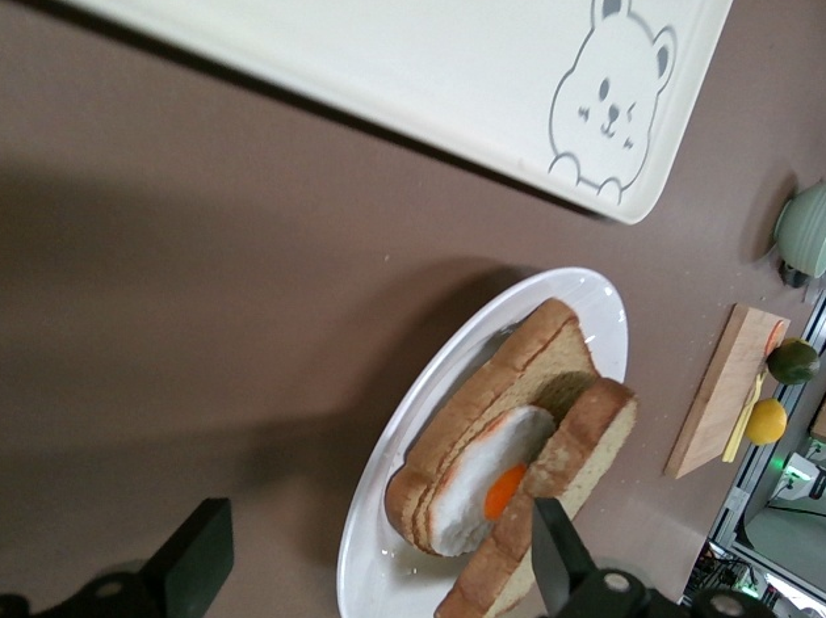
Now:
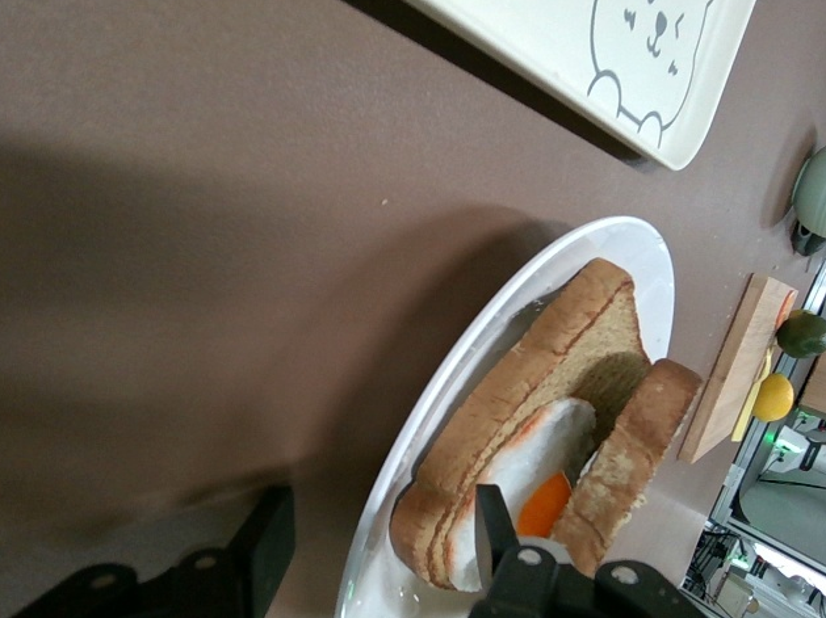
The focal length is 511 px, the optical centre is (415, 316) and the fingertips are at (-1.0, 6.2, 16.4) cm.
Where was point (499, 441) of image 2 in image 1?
[470, 435]
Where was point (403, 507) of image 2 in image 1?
[395, 483]
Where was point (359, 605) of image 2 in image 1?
[357, 560]
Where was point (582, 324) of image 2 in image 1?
[536, 349]
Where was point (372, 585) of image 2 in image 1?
[368, 544]
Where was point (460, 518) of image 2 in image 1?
[438, 494]
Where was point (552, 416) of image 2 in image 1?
[513, 419]
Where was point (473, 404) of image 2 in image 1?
[451, 407]
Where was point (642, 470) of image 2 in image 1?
[575, 460]
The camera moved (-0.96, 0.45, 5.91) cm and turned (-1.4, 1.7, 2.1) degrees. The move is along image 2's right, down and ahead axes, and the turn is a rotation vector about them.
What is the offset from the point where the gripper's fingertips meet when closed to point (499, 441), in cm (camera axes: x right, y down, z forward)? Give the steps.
Match in image 1: (470, 435)
Lens distortion: small
Without the rotation = (470, 435) rotated by (1.4, -1.7, -2.1) degrees = (459, 420)
Shift in x = 459 - 499 = -40 px
Pixels from centre = 459 - 415 = 44 px
Depth = (focal length * move right - pixels from centre * move ahead) / shift = (511 * (-0.96) - 44 * 5.91) / (-40) = (-490.56 - 260.04) / (-40) = -750.6 / (-40) = 18.8 cm
Right of the camera = (x - centre x) * depth / focal length = (499 - 415) * 18.8 / 511 = 3.1 cm
Down from the camera = (y - centre y) * depth / focal length = (441 - 316) * 18.8 / 511 = 4.6 cm
Offset = (right, down, depth) - fingertips = (3.1, 4.6, 18.8) - (-1.0, 6.2, 16.4) = (4.1, -1.6, 2.4) cm
Is that point where the fingertips would close? no
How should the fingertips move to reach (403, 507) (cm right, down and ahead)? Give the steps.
Match in image 1: (395, 483)
Lens distortion: small
Without the rotation = (395, 483) rotated by (1.4, -1.7, -2.1) degrees = (386, 470)
Shift in y = 470 - 507 = -37 px
Pixels from centre = 470 - 316 = 154 px
Depth = (focal length * move down - pixels from centre * move ahead) / shift = (511 * 0.45 - 154 * 5.91) / (-37) = (229.95 - 910.14) / (-37) = -680.19 / (-37) = 18.4 cm
Right of the camera = (x - centre x) * depth / focal length = (403 - 415) * 18.4 / 511 = -0.4 cm
Down from the camera = (y - centre y) * depth / focal length = (507 - 316) * 18.4 / 511 = 6.9 cm
Offset = (right, down, depth) - fingertips = (-0.4, 6.9, 18.4) - (-1.0, 6.2, 16.4) = (0.6, 0.7, 2.0) cm
Is that point where the fingertips would close? no
